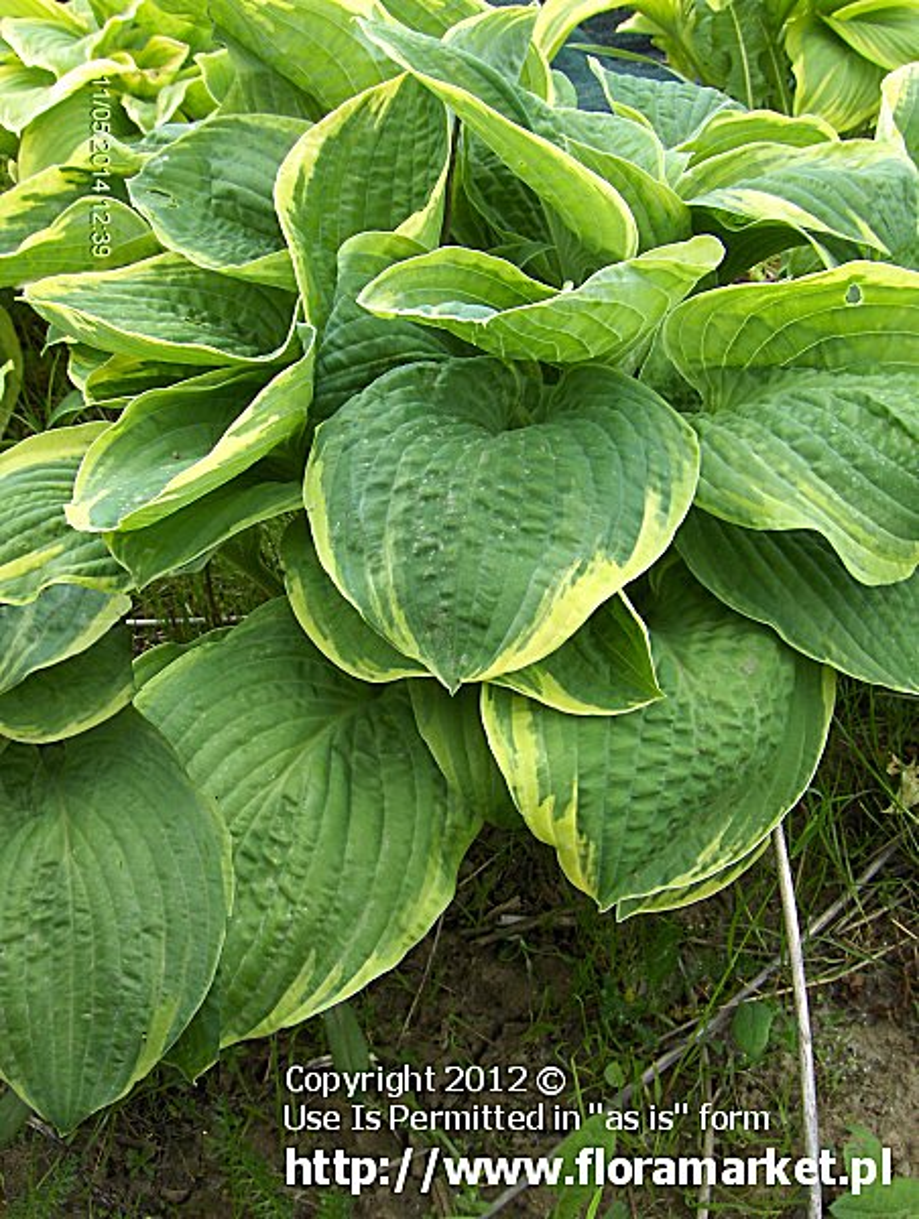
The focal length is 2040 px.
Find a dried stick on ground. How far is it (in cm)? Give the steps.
Pixel: (726, 1006)
Endpoints: (482, 1217), (901, 844)
Span in the image = √((901 - 482)² + (1217 - 844)²) = 561 px
Physical span ≈ 38.3 cm
Depth = focal length × physical span / span in the image = 2040 × 38.3 / 561 = 139.3 cm
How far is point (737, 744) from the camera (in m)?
1.176
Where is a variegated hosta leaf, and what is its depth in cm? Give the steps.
Pixel: (310, 817)
Endpoints: (261, 610), (350, 992)
Span in the image = √((350 - 261)² + (992 - 610)²) = 392 px
Physical span ≈ 23.3 cm
Depth = focal length × physical span / span in the image = 2040 × 23.3 / 392 = 121.3 cm
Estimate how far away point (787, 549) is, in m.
1.243
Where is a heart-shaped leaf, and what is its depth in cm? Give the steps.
Pixel: (493, 506)
Endpoints: (318, 547), (692, 462)
Span in the image = √((692 - 318)² + (547 - 462)²) = 384 px
Physical span ≈ 21.4 cm
Depth = focal length × physical span / span in the image = 2040 × 21.4 / 384 = 113.7 cm
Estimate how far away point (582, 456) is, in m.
1.168
